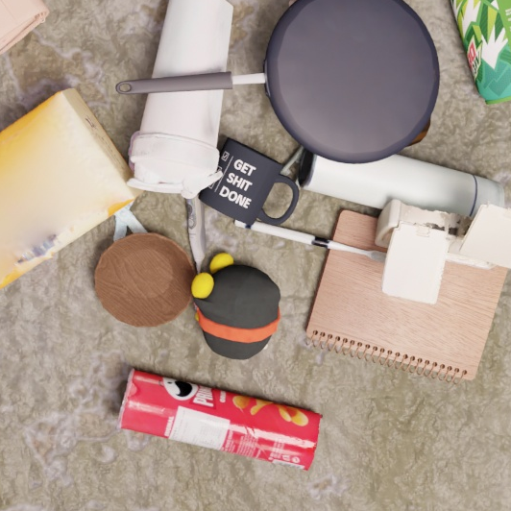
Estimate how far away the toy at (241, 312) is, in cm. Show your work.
Edge pixels: (227, 252), (228, 358)
Physical size across the line of sight ~ 12.2 cm
Apparent size = sqrt((228 - 227)**2 + (358 - 252)**2) = 106 px
Focal length ~ 880 px
Distance from the camera = focal length * physical size / apparent size = 880 * 12.2 / 106 = 101.3 cm
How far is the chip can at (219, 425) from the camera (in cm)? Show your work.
Edge pixels: (122, 398), (317, 442)
Physical size across the line of sight ~ 23.4 cm
Apparent size = sqrt((317 - 122)**2 + (442 - 398)**2) = 200 px
Distance from the camera = focal length * physical size / apparent size = 880 * 23.4 / 200 = 103.0 cm
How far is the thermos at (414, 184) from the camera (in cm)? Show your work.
Edge pixels: (298, 174), (503, 193)
Physical size across the line of sight ~ 23.5 cm
Apparent size = sqrt((503 - 298)**2 + (193 - 174)**2) = 206 px
Distance from the camera = focal length * physical size / apparent size = 880 * 23.5 / 206 = 100.4 cm
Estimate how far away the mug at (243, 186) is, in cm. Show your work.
Edge pixels: (219, 163), (297, 203)
Physical size across the line of sight ~ 10.0 cm
Apparent size = sqrt((297 - 219)**2 + (203 - 163)**2) = 88 px
Distance from the camera = focal length * physical size / apparent size = 880 * 10.0 / 88 = 100.0 cm
